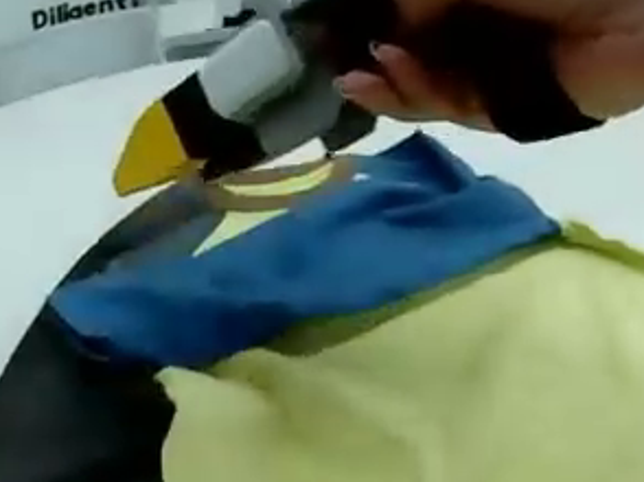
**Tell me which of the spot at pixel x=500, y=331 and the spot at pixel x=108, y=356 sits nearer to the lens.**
spot at pixel x=108, y=356

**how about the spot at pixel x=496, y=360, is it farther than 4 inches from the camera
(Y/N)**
Y.

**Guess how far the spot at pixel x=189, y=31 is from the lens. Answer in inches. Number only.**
74.8

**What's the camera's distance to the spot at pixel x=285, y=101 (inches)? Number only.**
6.0

